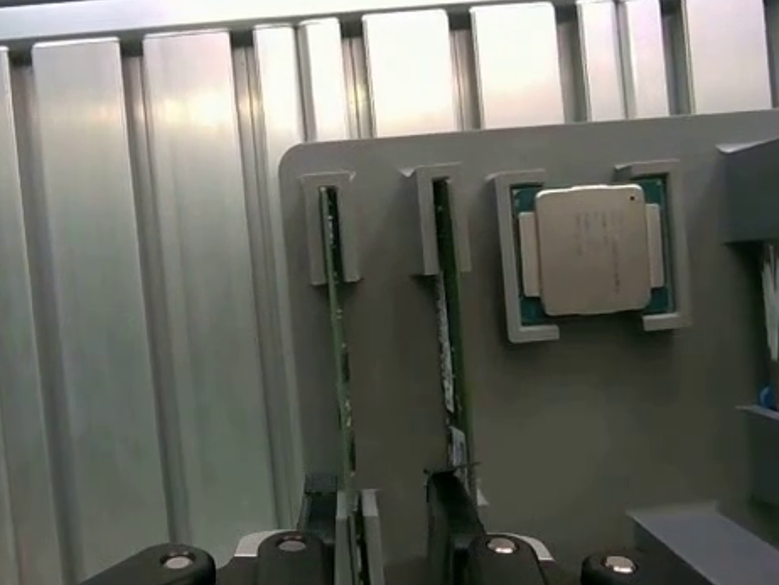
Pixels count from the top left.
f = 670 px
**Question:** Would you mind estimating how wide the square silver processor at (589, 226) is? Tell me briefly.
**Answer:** The square silver processor at (589, 226) measures 3.8cm across.

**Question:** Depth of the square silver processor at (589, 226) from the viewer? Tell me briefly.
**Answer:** The estimated depth of the square silver processor at (589, 226) from the camera is 22.3cm.

